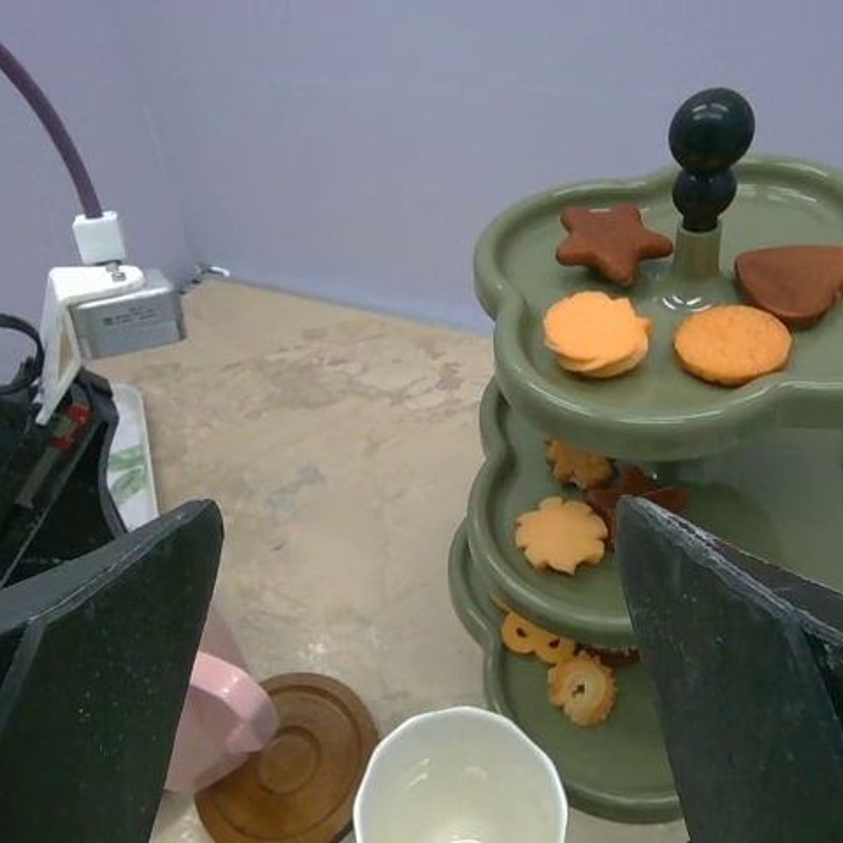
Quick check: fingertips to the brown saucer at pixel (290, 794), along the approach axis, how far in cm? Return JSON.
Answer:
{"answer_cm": 0.9}
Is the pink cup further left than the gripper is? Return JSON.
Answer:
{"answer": true}
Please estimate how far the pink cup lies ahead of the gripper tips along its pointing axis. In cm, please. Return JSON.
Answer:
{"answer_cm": 1.1}
